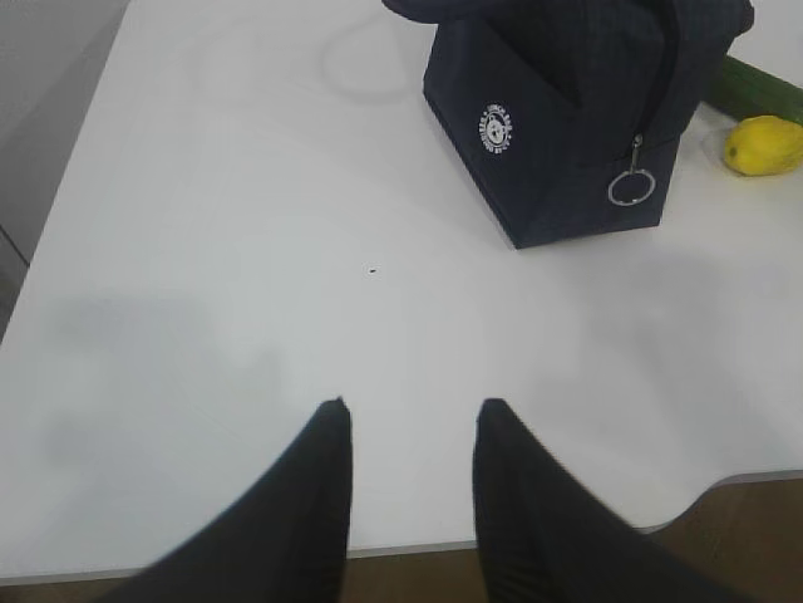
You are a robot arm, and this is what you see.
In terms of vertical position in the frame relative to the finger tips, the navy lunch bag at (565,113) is further up.
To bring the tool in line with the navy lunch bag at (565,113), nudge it right.
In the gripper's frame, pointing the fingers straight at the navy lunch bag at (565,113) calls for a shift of 9.5 cm to the right and 3.5 cm up.
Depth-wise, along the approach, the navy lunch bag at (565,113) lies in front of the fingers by 29.1 cm.
